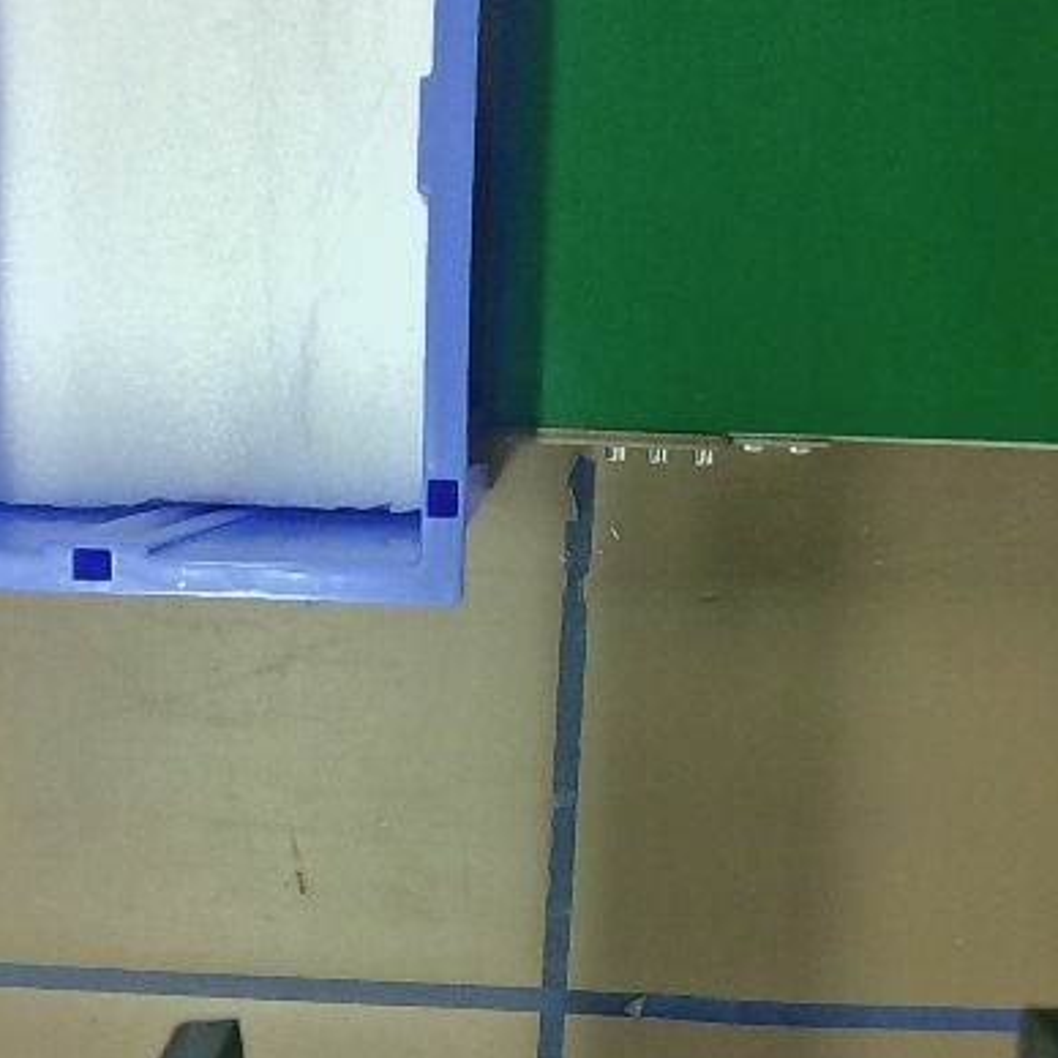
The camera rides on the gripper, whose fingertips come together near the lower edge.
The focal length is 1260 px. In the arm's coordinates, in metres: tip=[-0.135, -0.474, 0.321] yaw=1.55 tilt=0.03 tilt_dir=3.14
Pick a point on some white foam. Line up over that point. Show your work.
White foam: at (197, 205)
Spot straight below the gripper: (562, 670)
Error right in the image ≈ -0.123 m
Error up in the image ≈ 0.169 m
Image right, in the arm's axes = (cos(yaw), sin(yaw)) = (cos(1.55), sin(1.55)) = (0.021, 1.000)
Image up, in the arm's axes = (-sin(yaw), cos(yaw)) = (-1.000, 0.021)
Move = error right × image right + error up × image up = -0.123 × (0.021, 1.000) + 0.169 × (-1.000, 0.021) = (-0.172, -0.119) m
New position = tip + move = (-0.135, -0.474) + (-0.172, -0.119) = (-0.307, -0.593) m
Distance to move = √((-0.172)² + (-0.119)²) = 0.209 m
Lined up already (within 0.02 m)? 0.209 ≥ 0.02, so no
